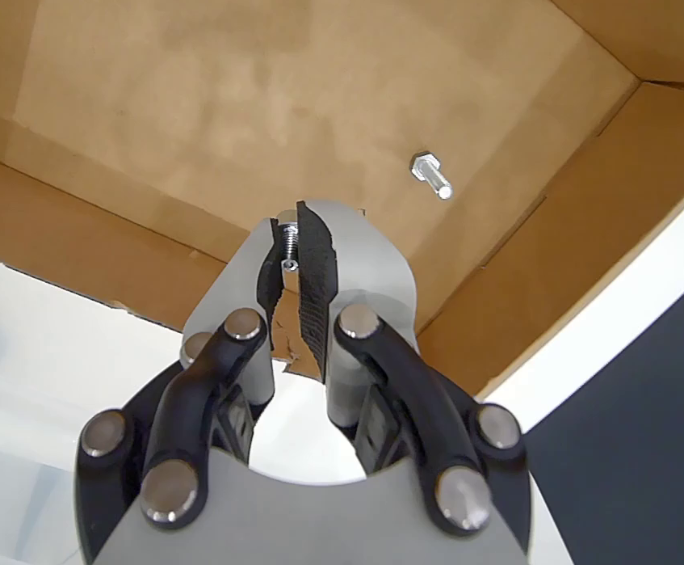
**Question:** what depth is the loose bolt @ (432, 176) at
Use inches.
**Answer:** 7.3 in.

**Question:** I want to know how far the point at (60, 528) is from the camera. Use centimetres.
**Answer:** 28.1 cm.

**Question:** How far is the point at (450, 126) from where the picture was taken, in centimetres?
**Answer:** 19.3 cm.

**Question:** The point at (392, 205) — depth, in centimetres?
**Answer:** 21.7 cm.

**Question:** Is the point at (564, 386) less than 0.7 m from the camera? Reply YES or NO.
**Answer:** YES.

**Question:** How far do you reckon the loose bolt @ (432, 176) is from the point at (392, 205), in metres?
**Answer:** 0.037 m.

